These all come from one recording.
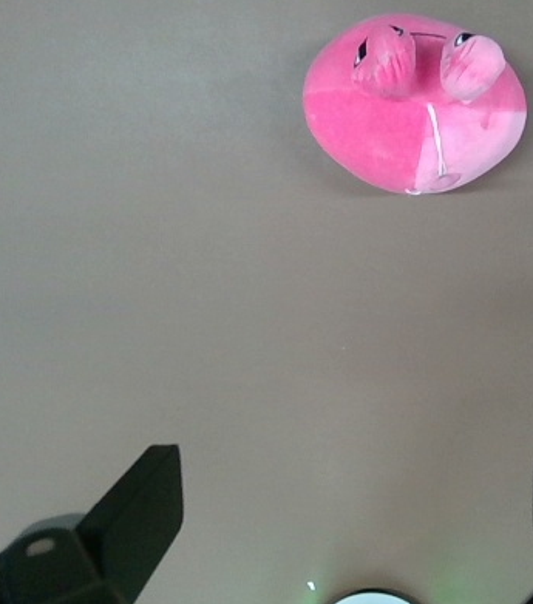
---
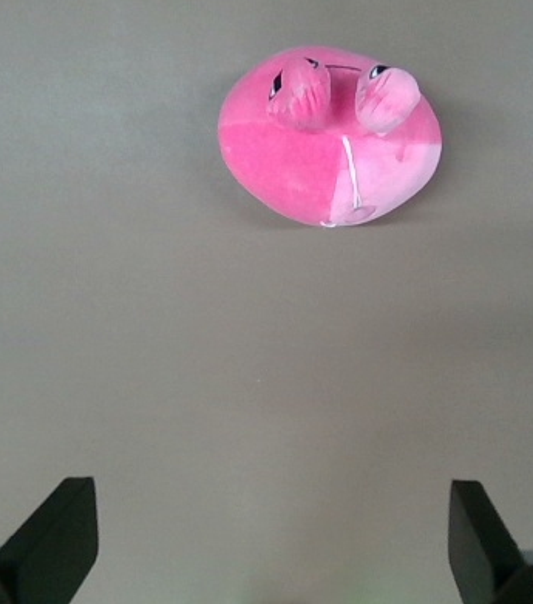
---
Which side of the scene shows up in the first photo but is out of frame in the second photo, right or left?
left

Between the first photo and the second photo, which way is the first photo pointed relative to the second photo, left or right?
left

